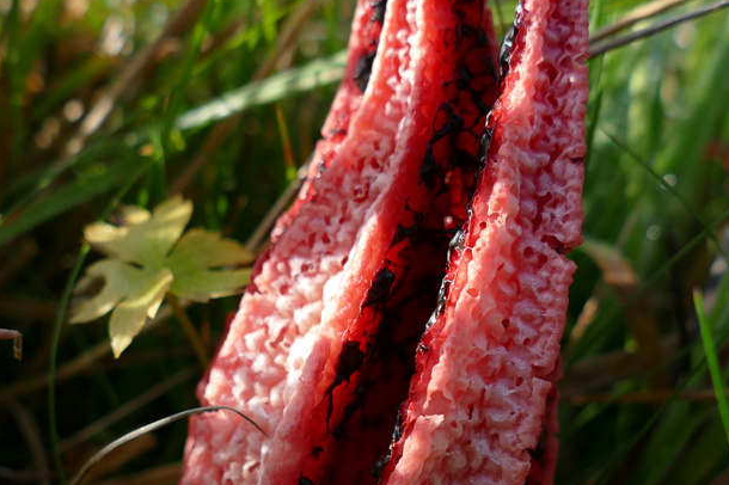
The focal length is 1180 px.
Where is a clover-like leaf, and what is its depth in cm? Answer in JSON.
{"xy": [153, 269], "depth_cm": 10.7}
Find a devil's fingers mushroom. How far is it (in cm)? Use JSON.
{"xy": [390, 373], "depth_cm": 9.3}
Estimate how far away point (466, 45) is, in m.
0.087
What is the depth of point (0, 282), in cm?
13.1
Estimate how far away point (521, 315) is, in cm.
8.2
